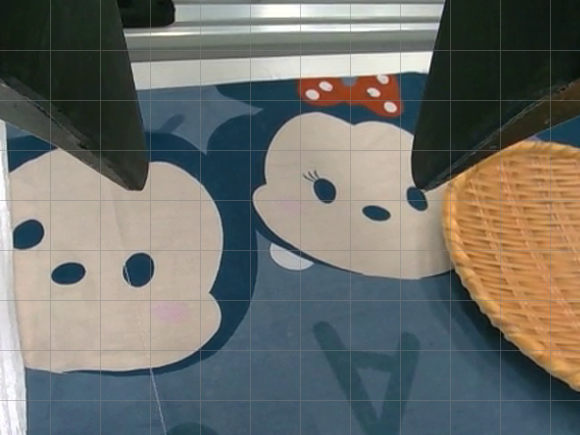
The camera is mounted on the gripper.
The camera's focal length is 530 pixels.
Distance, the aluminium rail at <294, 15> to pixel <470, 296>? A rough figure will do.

27 cm

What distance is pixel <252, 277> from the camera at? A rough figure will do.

26 cm

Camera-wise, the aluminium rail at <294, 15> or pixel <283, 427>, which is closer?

pixel <283, 427>

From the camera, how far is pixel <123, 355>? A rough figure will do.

22 cm

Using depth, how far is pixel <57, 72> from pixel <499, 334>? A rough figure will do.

24 cm

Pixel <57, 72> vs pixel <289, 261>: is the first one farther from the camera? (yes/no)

no

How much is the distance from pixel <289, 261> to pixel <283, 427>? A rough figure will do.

9 cm

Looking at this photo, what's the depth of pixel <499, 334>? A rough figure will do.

26 cm

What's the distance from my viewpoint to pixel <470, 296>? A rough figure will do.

28 cm

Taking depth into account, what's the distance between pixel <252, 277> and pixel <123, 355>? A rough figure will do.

7 cm

